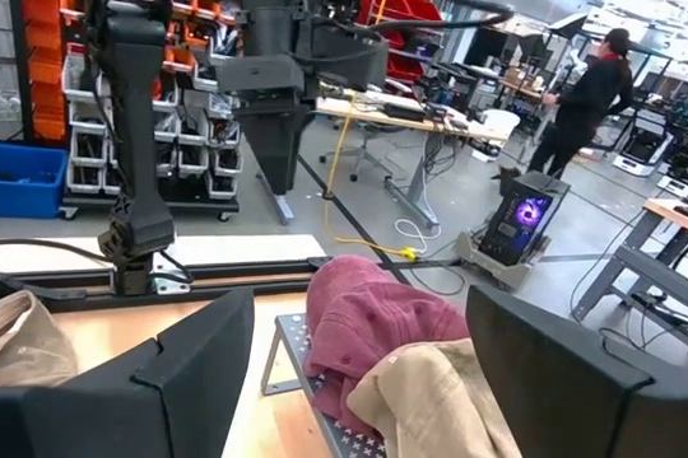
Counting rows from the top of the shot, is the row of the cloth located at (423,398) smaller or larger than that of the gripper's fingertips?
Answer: Larger
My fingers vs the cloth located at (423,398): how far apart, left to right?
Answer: Right by 7.1 cm
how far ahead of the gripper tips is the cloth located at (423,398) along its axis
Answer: 15.8 cm
